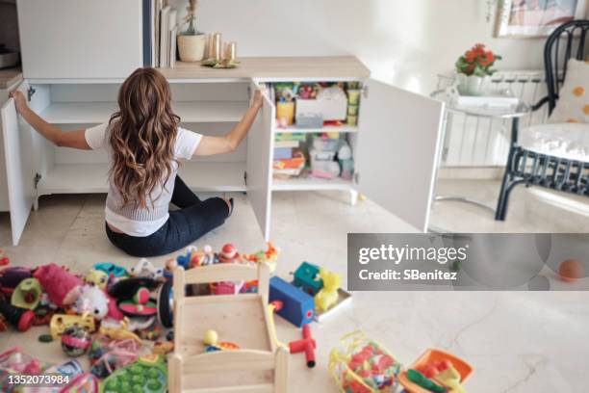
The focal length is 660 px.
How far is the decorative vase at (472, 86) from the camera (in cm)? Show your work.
Edge pixels: (457, 82), (487, 82)
Physical size ~ 14.1 cm
Size in the image = 487 - 457 = 30 px
Distance = focal length * physical size / size in the image = 660 * 14.1 / 30 = 310.2 cm
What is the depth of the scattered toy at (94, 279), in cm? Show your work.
Edge pixels: (84, 275), (107, 285)
Physical size ~ 8.8 cm
Size in the image = sqrt((107 - 84)**2 + (285 - 275)**2) = 25 px
Distance = focal length * physical size / size in the image = 660 * 8.8 / 25 = 232.3 cm
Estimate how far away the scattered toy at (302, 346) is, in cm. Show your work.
Edge pixels: (308, 324), (308, 367)
Physical size ~ 13.4 cm
Size in the image = 367 - 324 = 43 px
Distance = focal length * physical size / size in the image = 660 * 13.4 / 43 = 205.7 cm
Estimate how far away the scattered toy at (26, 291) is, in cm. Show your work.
Edge pixels: (11, 294), (43, 294)
Physical size ~ 10.5 cm
Size in the image = 43 - 11 = 32 px
Distance = focal length * physical size / size in the image = 660 * 10.5 / 32 = 216.6 cm
